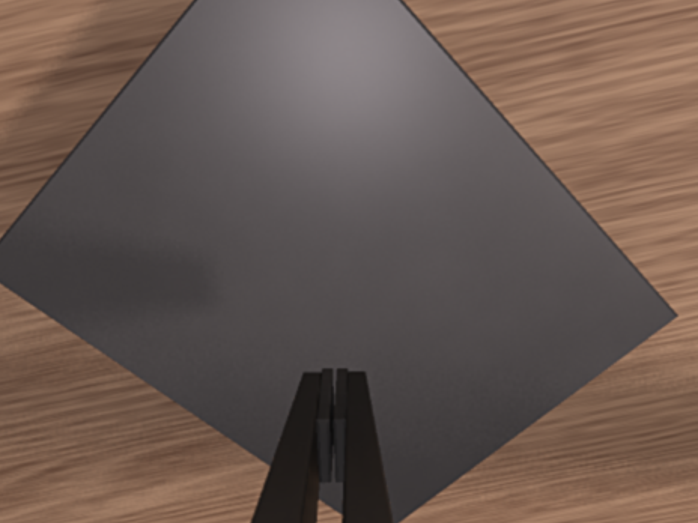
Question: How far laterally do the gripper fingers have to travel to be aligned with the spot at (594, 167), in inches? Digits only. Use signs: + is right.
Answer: +3

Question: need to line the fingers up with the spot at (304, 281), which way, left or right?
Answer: left

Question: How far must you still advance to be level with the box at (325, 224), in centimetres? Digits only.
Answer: 5

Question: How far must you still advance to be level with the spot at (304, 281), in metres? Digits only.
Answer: 0.05

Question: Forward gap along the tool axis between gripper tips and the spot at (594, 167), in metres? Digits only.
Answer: 0.09

